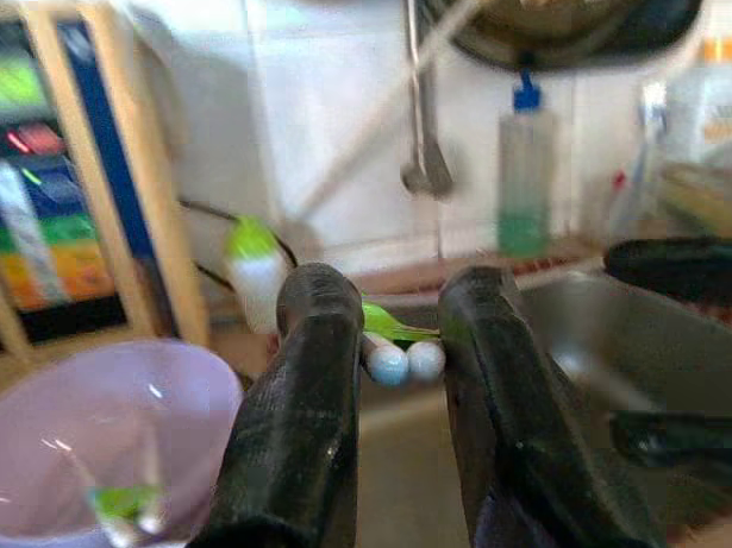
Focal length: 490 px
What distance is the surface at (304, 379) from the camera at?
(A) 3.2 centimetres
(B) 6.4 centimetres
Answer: B
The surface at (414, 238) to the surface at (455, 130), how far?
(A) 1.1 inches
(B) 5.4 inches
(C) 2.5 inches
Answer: B
